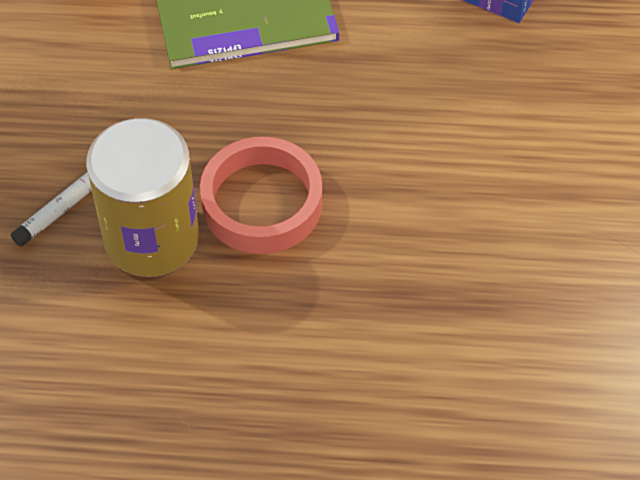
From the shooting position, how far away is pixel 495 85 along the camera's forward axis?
1.300m

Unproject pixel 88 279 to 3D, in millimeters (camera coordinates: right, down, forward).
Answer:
(-177, 30, 1199)

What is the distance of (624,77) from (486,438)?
0.356 meters

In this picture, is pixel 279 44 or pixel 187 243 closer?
pixel 187 243

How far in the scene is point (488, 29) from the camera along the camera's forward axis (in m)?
1.333

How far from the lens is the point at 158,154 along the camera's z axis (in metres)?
1.127

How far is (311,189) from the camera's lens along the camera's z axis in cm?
121.4

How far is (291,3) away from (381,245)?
24.8cm

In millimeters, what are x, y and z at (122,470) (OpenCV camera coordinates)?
(-140, 164, 1113)

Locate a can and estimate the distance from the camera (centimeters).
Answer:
(144, 196), 110.9 centimeters

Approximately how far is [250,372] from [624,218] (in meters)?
0.320

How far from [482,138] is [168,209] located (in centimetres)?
28.5

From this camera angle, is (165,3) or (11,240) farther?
(165,3)

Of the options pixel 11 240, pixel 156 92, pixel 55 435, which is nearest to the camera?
pixel 55 435

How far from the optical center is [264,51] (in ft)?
4.328

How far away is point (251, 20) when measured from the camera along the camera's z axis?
4.344 feet

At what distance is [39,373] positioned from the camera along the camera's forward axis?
1.155 meters

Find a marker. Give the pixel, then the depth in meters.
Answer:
(52, 211), 1.218 meters

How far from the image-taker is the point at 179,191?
1127mm
